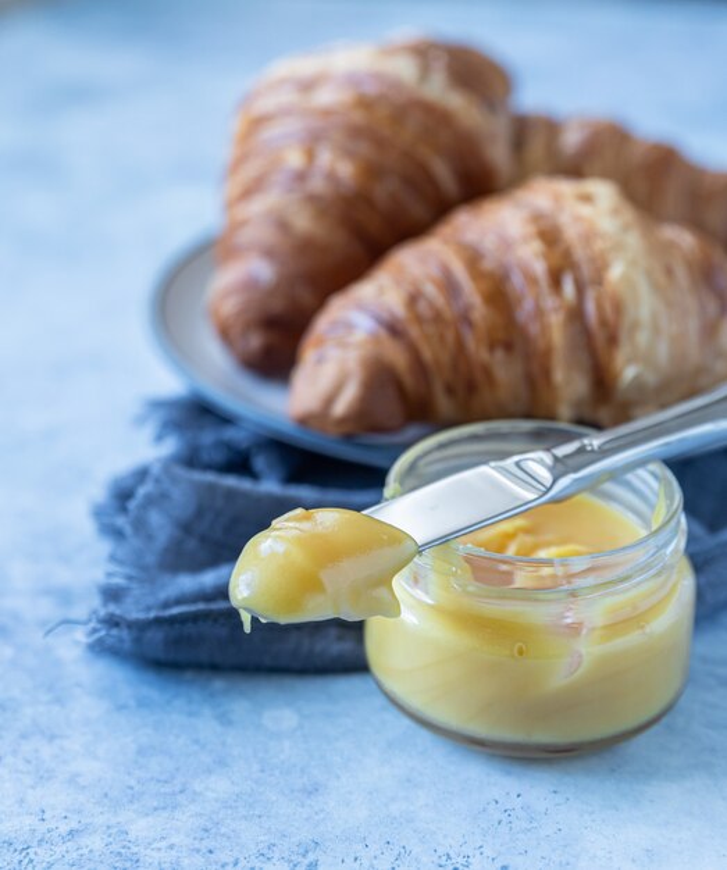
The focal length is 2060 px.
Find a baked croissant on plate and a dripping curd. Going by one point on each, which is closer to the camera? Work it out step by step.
Baked croissant on plate: pixel (346, 177), depth ≈ 62.0 cm
Dripping curd: pixel (320, 567), depth ≈ 41.0 cm
Compare the depths: 41.0 < 62.0
Answer: dripping curd
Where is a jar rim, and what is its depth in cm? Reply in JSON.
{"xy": [562, 562], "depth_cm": 42.5}
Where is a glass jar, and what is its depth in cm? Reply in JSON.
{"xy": [544, 630], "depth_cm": 42.7}
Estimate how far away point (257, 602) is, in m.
0.409
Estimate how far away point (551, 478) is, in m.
0.445
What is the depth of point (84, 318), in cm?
68.1
